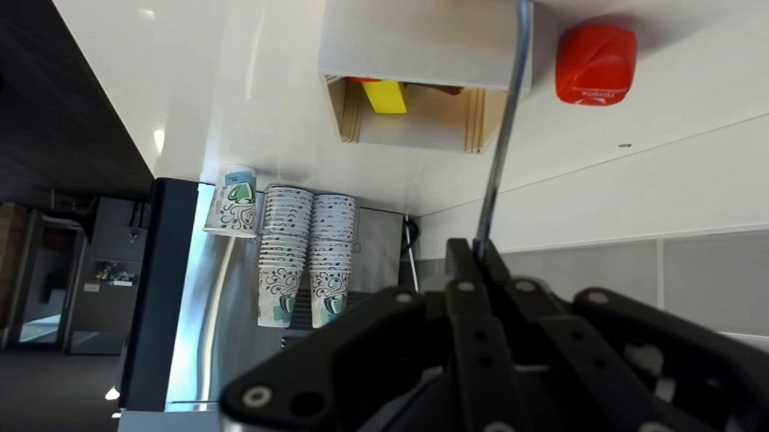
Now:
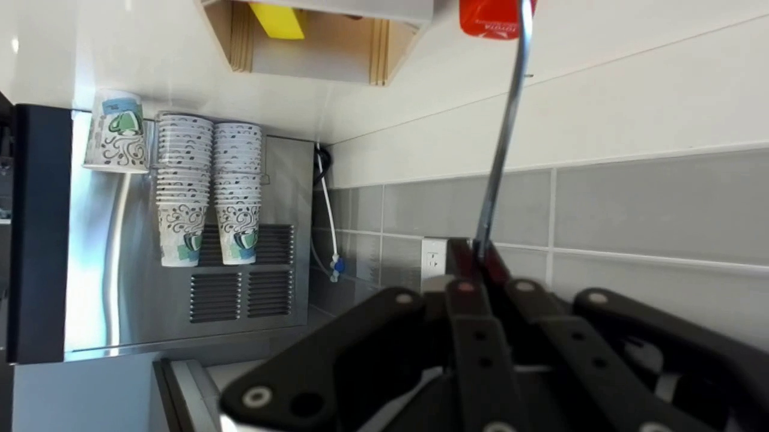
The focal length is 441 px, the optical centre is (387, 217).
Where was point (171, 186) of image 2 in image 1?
[273, 251]
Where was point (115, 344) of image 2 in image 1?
[204, 400]
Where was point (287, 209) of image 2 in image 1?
[374, 278]
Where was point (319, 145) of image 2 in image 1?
[408, 217]
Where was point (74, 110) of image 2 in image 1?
[201, 183]
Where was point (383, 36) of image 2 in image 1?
[479, 109]
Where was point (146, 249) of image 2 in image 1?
[241, 310]
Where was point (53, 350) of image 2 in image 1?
[157, 399]
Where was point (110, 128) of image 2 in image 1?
[229, 197]
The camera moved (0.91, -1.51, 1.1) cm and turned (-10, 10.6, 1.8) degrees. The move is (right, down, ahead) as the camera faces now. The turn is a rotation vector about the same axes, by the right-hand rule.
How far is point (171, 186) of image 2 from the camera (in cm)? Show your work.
Match in image 1: (273, 251)
Lens distortion: small
With the camera's turn undone = (273, 251) rotated by (10, -10.6, -1.8) degrees = (180, 178)
Disparity in x = 180 − 171 = 9 px, too small to triangulate
Depth ≈ 80.4 cm
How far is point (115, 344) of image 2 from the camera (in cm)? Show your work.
Match in image 1: (204, 400)
Lens distortion: small
With the camera's turn undone = (204, 400) rotated by (10, -10.6, -1.8) degrees = (119, 335)
Disparity in y = 335 − 344 = -9 px, too small to triangulate
Depth ≈ 86.3 cm
